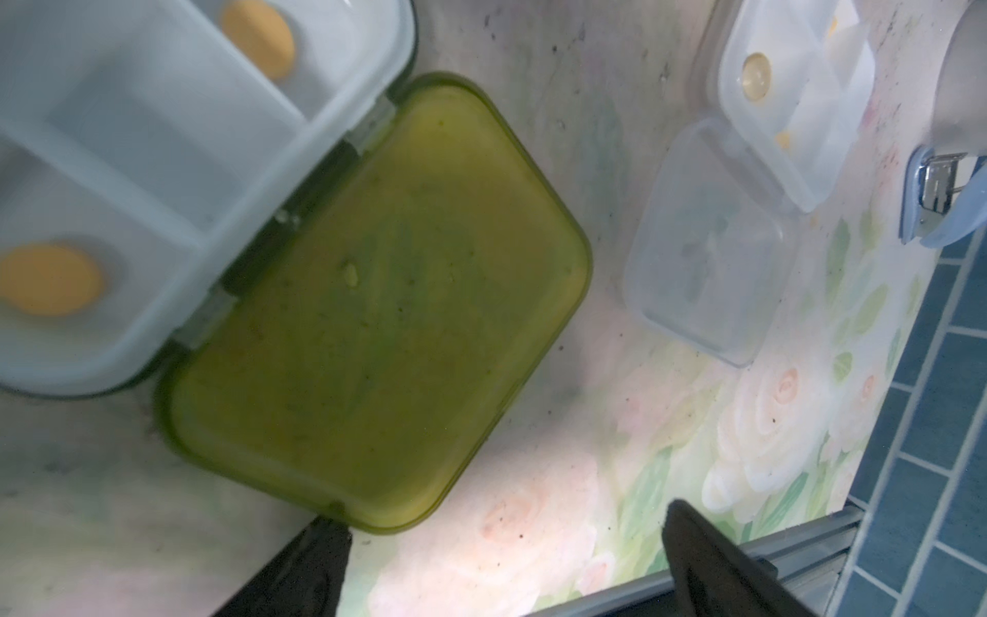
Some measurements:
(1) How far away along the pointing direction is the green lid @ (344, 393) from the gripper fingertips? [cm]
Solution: In the gripper's forward direction, the gap from the tips to the green lid @ (344, 393) measures 1.0 cm.
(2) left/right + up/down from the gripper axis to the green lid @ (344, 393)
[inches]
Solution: To center the green lid @ (344, 393) on the tool axis, the gripper moves 1.6 in left and 1.2 in up.
